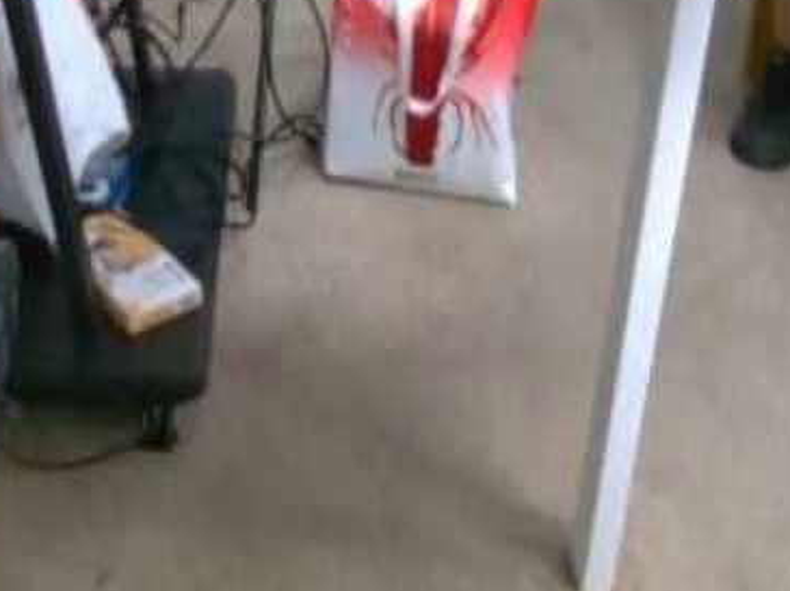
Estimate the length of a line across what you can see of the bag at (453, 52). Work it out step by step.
Physical size ≈ 26.6 cm
Edge pixels: (333, 36), (519, 61)
Apparent size = √((519 − 333)² + (61 − 36)²) = 188 px
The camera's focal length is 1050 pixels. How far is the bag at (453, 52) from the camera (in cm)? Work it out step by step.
Distance = focal length × physical size ÷ apparent size = 1050 × 26.6 ÷ 188 = 148.6 cm
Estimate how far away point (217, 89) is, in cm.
156.3
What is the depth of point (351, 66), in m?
1.508
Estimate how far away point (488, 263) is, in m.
1.416
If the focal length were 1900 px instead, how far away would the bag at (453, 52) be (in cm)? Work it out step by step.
Distance = focal length × physical size ÷ apparent size = 1900 × 26.6 ÷ 188 = 268.8 cm
